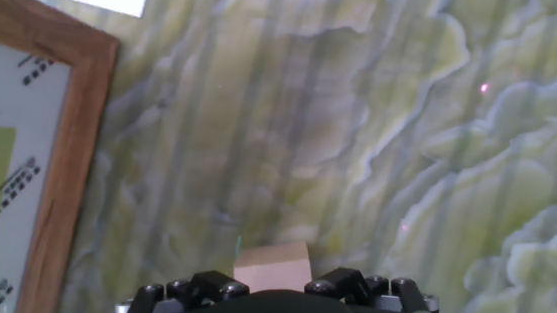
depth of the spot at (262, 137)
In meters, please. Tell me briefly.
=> Approximately 0.333 meters.
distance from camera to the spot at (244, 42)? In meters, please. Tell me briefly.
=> Somewhere near 0.330 meters.
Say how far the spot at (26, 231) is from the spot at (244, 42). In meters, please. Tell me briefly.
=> Close to 0.193 meters.
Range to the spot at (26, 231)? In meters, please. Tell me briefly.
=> 0.300 meters, roughly.
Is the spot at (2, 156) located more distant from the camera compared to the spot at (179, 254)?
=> no
